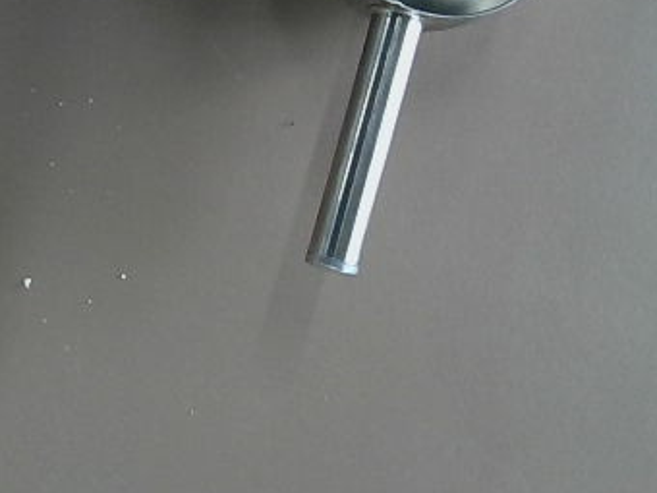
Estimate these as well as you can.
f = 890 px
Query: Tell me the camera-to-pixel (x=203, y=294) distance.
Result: 354 millimeters
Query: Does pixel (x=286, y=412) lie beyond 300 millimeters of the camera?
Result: Yes
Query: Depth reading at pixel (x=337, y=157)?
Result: 311 millimeters
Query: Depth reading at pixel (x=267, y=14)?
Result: 347 millimeters
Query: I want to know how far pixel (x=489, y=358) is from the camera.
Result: 381 millimeters
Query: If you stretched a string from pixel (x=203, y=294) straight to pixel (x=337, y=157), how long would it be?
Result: 84 millimeters
